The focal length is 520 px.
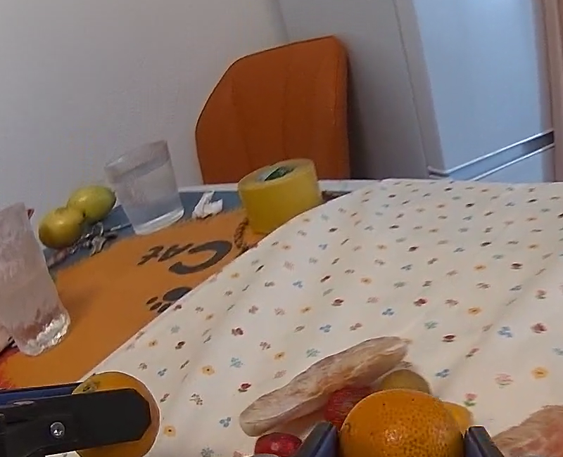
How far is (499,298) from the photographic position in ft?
1.001

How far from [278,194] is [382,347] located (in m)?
0.285

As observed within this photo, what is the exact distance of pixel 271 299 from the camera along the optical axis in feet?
1.229

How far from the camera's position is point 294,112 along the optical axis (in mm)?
1137

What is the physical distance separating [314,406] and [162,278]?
300mm

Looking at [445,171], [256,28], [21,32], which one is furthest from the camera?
[256,28]

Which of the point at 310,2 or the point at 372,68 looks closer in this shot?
the point at 372,68

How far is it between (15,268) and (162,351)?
0.175 m

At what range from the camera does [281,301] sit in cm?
37.6

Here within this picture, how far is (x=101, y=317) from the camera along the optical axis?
478 millimetres

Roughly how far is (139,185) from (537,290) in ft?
1.636

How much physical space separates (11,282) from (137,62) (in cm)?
92.2

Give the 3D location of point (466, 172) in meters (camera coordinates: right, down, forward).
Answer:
(0.358, -0.116, 0.985)

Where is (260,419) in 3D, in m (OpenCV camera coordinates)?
(-0.012, 0.089, 0.238)

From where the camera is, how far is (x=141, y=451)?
0.615ft

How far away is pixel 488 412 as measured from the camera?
22.2cm

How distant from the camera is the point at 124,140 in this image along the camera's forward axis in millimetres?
1257

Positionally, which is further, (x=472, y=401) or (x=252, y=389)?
(x=252, y=389)

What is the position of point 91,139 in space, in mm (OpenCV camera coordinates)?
(-470, -226, 1219)

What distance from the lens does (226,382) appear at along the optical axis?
308 millimetres

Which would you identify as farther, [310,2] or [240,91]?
[240,91]

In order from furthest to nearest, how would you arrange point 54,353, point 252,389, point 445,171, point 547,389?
point 445,171 → point 54,353 → point 252,389 → point 547,389

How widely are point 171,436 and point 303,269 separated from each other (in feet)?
0.602
